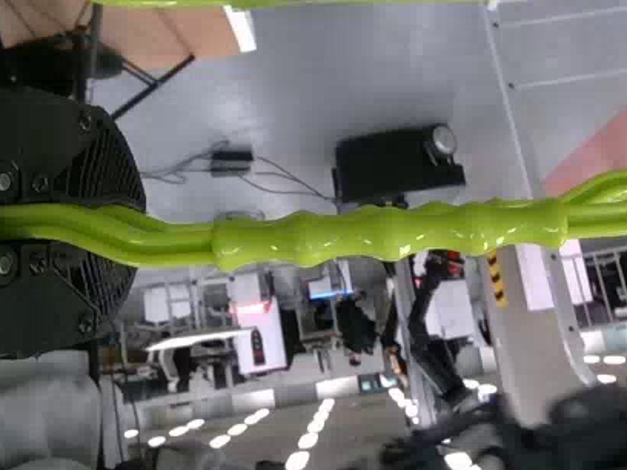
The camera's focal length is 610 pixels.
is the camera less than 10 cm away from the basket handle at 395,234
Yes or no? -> no
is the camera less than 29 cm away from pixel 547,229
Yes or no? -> yes
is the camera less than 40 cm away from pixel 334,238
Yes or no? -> yes
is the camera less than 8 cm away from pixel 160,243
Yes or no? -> no
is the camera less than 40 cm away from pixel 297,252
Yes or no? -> yes
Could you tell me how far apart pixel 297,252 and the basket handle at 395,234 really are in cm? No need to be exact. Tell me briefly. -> 3 cm
